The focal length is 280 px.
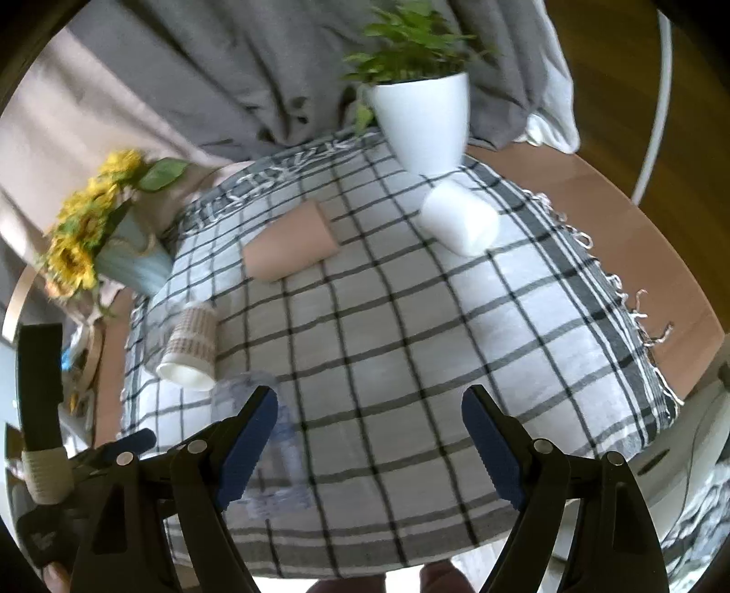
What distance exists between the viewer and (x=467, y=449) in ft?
0.648

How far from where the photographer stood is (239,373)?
0.293 m

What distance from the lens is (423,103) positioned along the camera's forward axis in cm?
26.5

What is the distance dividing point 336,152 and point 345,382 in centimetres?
42.1

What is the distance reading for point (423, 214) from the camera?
0.273m

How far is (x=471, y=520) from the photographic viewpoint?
0.166 meters

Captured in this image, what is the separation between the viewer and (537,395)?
0.659 ft

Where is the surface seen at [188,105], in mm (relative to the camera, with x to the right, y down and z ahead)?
(-300, -346, 296)

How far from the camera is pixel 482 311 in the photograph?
0.253 m

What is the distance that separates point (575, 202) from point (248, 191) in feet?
1.824

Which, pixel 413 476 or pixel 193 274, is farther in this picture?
pixel 193 274

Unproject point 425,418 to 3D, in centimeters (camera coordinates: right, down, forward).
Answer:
(4.8, 8.7, 22.1)

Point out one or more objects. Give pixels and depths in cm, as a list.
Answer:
- pink cup (292,247): 30.0 cm
- striped paper cup (190,347): 25.9 cm
- white cup (459,219): 24.9 cm
- green plant (424,119): 28.8 cm

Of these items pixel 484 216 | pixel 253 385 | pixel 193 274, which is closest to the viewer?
pixel 484 216

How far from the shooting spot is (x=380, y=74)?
24.7 cm

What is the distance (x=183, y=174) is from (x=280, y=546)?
0.600 m

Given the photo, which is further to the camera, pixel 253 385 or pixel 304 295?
pixel 304 295

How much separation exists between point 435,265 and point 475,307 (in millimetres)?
65
